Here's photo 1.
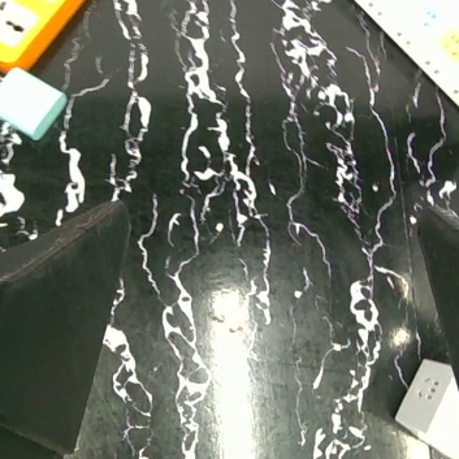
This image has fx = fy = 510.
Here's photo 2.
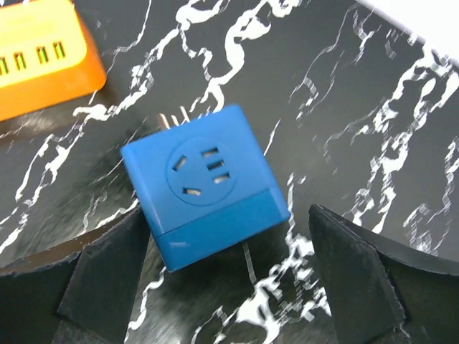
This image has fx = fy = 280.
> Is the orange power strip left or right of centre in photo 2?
Left.
